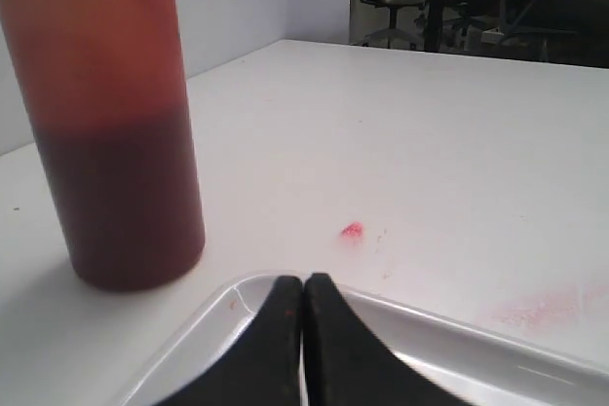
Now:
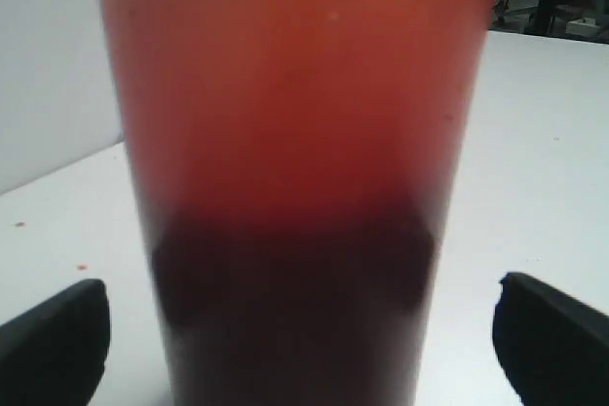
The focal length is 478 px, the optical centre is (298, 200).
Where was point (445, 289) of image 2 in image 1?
[249, 206]
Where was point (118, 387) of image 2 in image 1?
[36, 262]
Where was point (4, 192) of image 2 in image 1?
out of view
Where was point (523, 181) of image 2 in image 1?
[325, 147]
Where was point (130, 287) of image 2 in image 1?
[46, 217]
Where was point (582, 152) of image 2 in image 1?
[373, 129]
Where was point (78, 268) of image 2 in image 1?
[11, 210]
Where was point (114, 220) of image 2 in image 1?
[37, 183]
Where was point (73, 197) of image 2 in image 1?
[7, 171]
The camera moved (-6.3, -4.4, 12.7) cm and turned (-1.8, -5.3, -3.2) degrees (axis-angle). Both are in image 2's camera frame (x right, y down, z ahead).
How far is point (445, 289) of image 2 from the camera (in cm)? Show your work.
In image 1: (249, 206)
Lens distortion: small
With the camera's turn undone = (249, 206) rotated by (1.8, 5.3, 3.2) degrees = (294, 189)
Shift in x = 294 − 445 = -151 px
Pixels from centre = 294 − 298 = -4 px
Depth = (focal length × move right − pixels from centre × move ahead) ÷ shift = (478 × (-6.3) − (-4) × 12.7) ÷ (-151) = (-3011.4 − (-50.8)) ÷ (-151) = -2960.6 ÷ (-151) = 19.6 cm
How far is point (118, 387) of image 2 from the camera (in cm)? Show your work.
In image 1: (36, 262)
Lens distortion: small
With the camera's turn undone = (36, 262) rotated by (1.8, 5.3, 3.2) degrees = (89, 232)
Shift in y = 232 − 387 = -155 px
Pixels from centre = 232 − 200 = 32 px
Depth = (focal length × move down − pixels from centre × move ahead) ÷ shift = (478 × (-4.4) − 32 × 12.7) ÷ (-155) = (-2103.2 − 406.4) ÷ (-155) = -2509.6 ÷ (-155) = 16.2 cm
